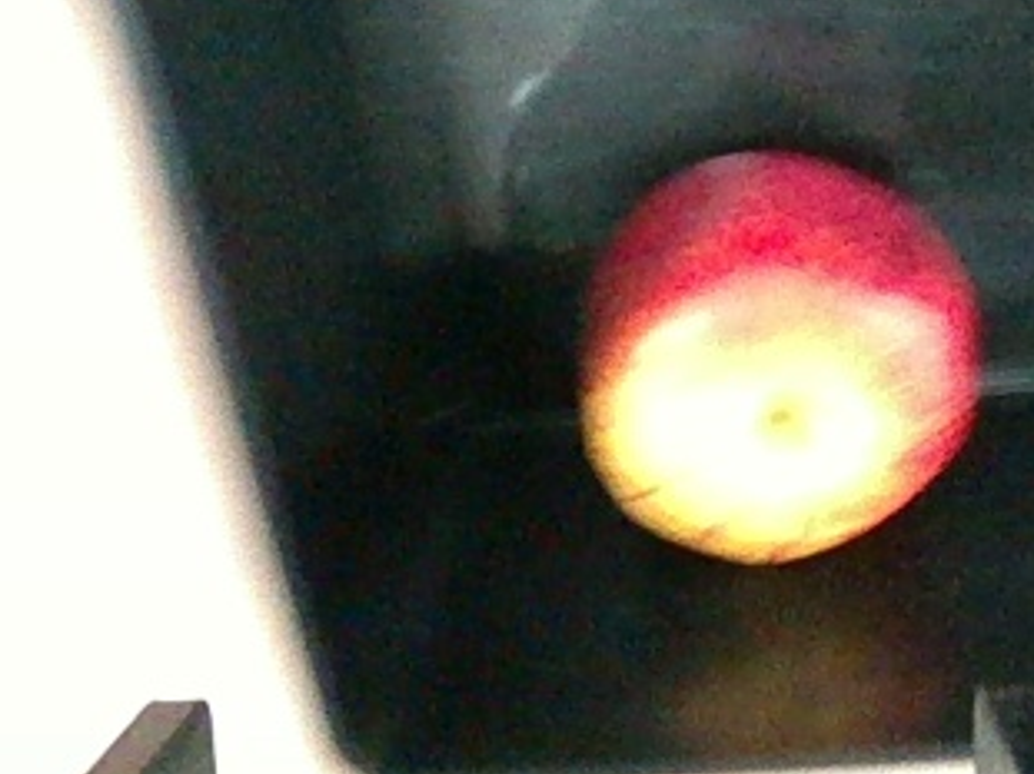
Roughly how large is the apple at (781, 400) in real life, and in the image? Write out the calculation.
True size: about 7.8 cm
Opposite edges: (781, 154), (781, 559)
Size in pixels = 559 - 154 = 405 px
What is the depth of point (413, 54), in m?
0.259
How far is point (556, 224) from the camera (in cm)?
28.2
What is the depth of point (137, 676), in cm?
35.4
